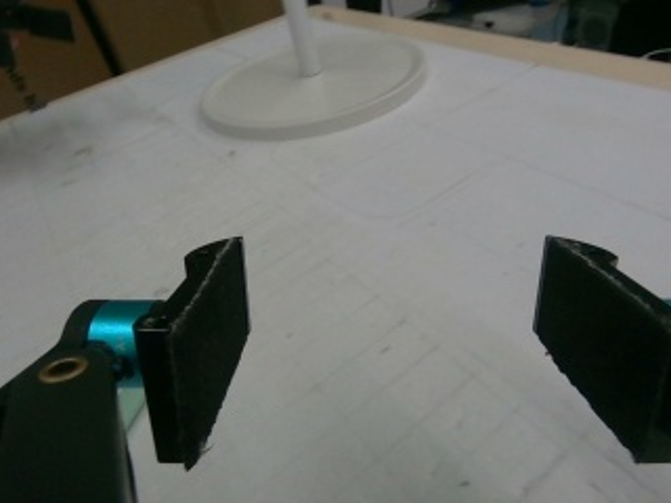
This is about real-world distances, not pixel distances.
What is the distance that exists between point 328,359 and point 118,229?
18.5 centimetres

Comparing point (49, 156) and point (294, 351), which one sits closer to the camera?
point (294, 351)

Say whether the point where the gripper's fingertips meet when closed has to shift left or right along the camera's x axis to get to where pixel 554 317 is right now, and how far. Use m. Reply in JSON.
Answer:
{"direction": "right", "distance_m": 0.034}

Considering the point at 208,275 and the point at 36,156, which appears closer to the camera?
the point at 208,275

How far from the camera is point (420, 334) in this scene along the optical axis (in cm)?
18.9

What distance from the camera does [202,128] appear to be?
39.7 centimetres

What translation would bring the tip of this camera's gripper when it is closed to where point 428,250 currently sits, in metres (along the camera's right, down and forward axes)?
(0.036, -0.007, 0.115)

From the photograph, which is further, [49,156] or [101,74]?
[101,74]

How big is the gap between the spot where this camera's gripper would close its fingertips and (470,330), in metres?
0.090

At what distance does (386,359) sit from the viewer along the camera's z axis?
0.183 meters

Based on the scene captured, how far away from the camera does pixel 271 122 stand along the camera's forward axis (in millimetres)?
352

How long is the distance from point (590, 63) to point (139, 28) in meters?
1.664

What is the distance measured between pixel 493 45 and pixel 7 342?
444 mm

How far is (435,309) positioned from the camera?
198mm

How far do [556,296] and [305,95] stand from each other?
1.080ft

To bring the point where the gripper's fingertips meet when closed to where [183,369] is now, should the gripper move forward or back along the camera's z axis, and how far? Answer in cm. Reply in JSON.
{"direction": "back", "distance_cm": 4.0}

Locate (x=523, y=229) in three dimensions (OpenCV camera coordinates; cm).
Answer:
(9.4, -1.1, 22.6)

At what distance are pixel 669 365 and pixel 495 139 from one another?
0.847 ft

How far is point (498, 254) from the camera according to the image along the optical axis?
0.216 metres

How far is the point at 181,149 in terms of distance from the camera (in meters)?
0.373

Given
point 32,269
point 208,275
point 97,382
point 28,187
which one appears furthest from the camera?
point 28,187

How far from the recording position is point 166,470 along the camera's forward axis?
0.544 ft

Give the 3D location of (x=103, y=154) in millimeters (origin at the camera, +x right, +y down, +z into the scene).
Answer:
(-200, -85, 398)

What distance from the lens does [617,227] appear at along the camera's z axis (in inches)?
8.44

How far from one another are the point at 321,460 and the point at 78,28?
74.88 inches

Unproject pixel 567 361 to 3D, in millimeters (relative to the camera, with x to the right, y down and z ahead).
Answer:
(46, 22, 88)

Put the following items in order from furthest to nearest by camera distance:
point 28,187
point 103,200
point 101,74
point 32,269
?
point 101,74
point 28,187
point 103,200
point 32,269
